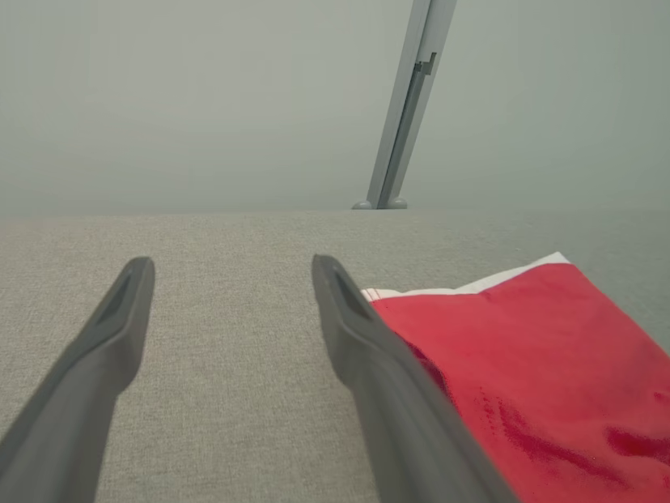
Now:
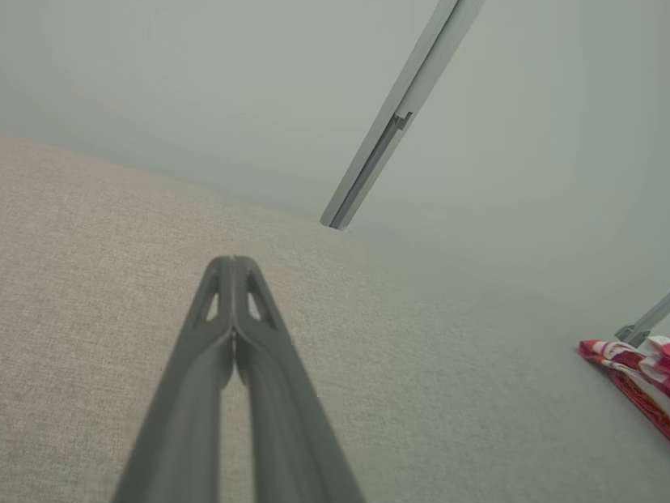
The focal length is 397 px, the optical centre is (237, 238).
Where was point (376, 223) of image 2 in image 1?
[428, 184]
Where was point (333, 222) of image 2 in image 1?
[381, 201]
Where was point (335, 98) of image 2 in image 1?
[345, 67]
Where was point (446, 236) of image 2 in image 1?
[510, 175]
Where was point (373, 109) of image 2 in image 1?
[390, 65]
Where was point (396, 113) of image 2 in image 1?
[419, 59]
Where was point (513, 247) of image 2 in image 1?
[590, 164]
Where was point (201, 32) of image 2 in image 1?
[183, 47]
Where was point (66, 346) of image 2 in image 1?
[131, 485]
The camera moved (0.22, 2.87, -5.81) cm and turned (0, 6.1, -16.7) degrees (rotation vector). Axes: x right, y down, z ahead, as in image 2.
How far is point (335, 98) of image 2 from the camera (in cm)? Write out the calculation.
Same point in image 1: (345, 67)
Lens distortion: small
Without the rotation = (345, 67) rotated by (0, -6.1, 16.7) degrees = (344, 103)
Parallax in x = 344 - 335 = 9 px, too small to triangulate
Depth ≈ 71.2 cm
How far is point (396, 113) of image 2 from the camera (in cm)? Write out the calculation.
Same point in image 1: (419, 59)
Lens distortion: small
Without the rotation = (419, 59) rotated by (0, -6.1, 16.7) degrees = (411, 119)
Parallax in x = 411 - 396 = 15 px
Pixels from centre = 411 - 237 = 174 px
Depth = (focal length · move right - pixels from centre · move ahead) / parallax = (397 · 0.22 - 174 · (-5.81)) / 15 = (87.34 - (-1010.94)) / 15 = 1098.28 / 15 = 73.2 cm
